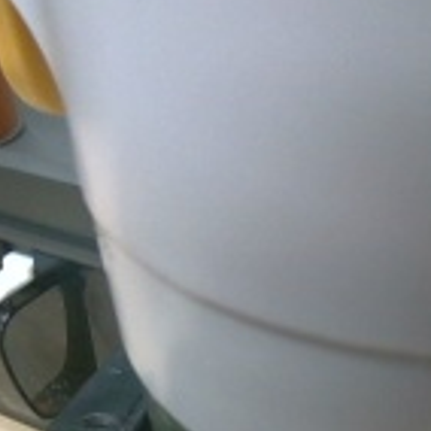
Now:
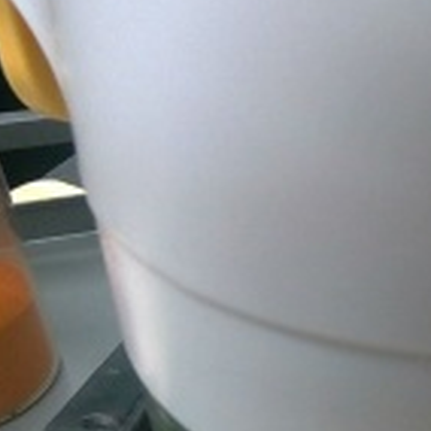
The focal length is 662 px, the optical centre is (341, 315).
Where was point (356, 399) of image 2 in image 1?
moved
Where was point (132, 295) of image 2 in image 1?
on the gripper
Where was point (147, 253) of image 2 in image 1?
on the gripper
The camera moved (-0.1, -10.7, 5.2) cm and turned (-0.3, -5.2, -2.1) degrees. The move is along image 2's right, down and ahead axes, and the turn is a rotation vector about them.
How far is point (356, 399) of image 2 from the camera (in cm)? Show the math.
Match in image 1: it moved, so can't triangulate
Depth ≈ 5.2 cm
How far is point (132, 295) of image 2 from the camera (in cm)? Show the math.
Match in image 1: it moves with the camera, so can't triangulate
Depth ≈ 5.9 cm
